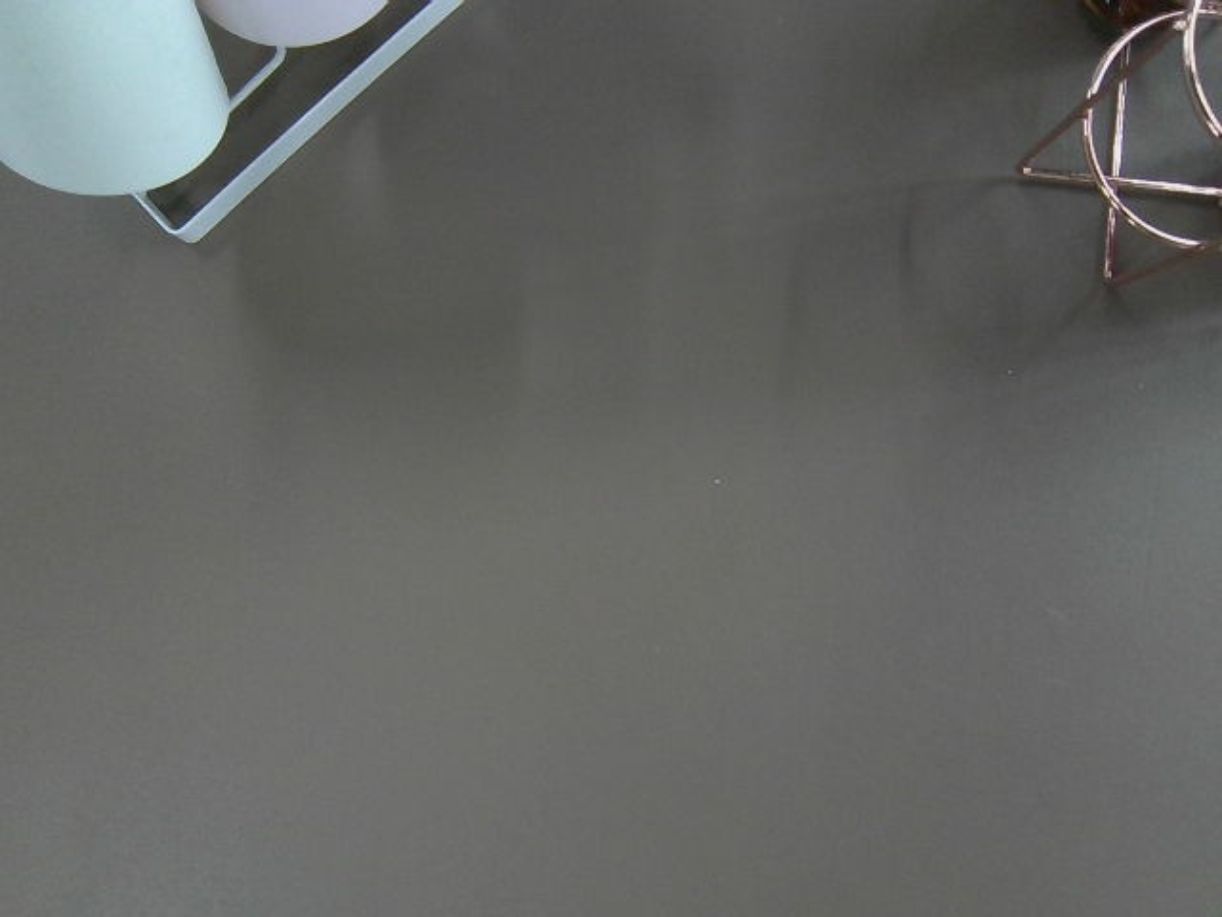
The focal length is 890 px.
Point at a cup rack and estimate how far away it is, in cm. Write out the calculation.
Location: (298, 86)
Opposite edges: (262, 59), (322, 126)
Size in pixels = √((322 - 262)² + (126 - 59)²) = 90 px
Actual size ≈ 3.8 cm
Distance = focal length × actual size / size in pixels = 890 × 3.8 / 90 = 37.6 cm
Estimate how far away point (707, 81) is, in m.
0.377
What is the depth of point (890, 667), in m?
0.369
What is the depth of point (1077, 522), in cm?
37.0
